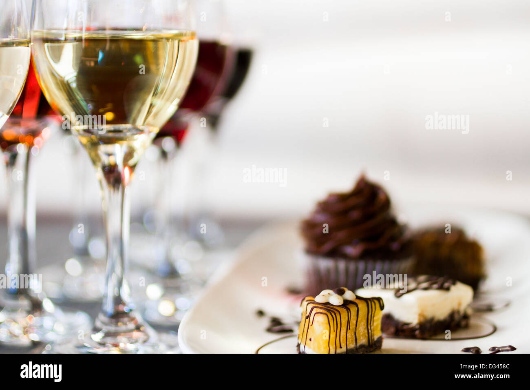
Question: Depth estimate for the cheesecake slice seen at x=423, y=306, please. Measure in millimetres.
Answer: 382

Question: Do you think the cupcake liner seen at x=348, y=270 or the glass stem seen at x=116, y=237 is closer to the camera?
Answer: glass stem

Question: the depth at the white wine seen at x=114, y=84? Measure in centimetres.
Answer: 34.5

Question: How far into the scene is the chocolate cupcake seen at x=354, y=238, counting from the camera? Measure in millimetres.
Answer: 460

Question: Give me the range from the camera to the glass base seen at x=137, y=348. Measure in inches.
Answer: 14.1

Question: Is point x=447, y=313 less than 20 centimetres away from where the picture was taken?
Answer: no

